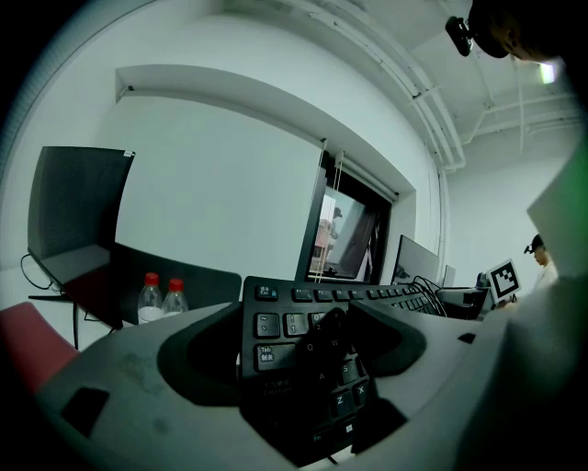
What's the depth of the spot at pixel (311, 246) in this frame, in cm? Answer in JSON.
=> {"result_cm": 76.6}
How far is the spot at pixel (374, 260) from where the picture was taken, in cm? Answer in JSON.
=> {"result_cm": 114.2}
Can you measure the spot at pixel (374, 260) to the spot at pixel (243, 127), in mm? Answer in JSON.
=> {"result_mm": 1345}
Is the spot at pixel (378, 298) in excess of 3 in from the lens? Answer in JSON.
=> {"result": true}
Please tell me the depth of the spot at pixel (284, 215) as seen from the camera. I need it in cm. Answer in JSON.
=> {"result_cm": 61.6}
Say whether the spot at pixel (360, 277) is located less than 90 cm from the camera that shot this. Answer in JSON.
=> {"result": false}
